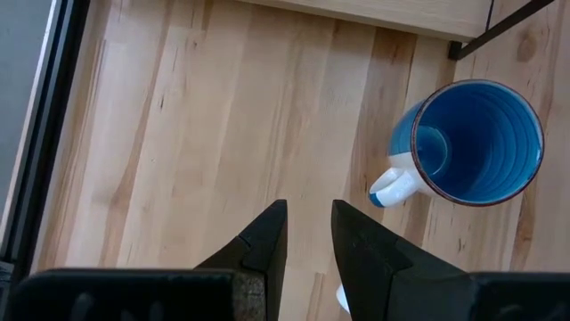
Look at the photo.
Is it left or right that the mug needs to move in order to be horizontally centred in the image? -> left
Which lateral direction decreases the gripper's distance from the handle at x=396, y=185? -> right
